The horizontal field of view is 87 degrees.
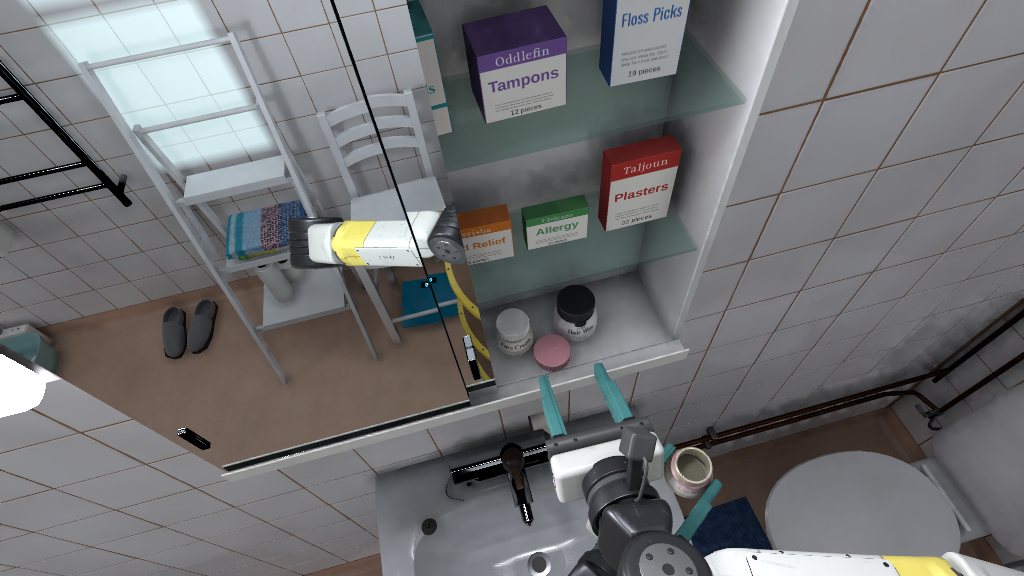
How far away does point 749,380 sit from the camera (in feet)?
4.452

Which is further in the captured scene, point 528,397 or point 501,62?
point 528,397

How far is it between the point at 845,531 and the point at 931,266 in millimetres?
771

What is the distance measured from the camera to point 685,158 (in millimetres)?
565

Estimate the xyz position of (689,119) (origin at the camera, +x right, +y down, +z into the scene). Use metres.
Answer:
(0.177, -0.168, 0.536)

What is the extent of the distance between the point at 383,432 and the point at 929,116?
823 mm

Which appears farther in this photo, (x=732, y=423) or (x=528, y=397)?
(x=732, y=423)

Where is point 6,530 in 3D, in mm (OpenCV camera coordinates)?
(-933, 447, 989)

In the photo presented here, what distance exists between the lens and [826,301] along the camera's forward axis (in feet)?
3.581

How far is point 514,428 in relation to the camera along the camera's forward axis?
3.993 ft

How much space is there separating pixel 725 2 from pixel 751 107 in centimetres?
8.6

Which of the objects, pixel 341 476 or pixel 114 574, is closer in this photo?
pixel 341 476

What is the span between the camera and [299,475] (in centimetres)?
112.4

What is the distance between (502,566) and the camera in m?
1.224

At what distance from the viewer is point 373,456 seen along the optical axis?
1.142 metres

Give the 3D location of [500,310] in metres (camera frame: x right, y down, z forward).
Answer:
(-0.017, 0.033, 0.791)

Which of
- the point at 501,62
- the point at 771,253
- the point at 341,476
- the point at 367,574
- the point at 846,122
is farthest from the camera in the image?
the point at 367,574

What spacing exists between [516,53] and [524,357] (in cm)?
44.0

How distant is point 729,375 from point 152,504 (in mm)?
1274

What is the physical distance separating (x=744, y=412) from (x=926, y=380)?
0.725 metres

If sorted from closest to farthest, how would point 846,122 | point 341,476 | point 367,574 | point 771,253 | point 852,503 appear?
1. point 846,122
2. point 771,253
3. point 341,476
4. point 852,503
5. point 367,574

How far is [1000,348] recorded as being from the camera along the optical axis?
4.905 feet

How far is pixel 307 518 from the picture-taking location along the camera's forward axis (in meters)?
1.351
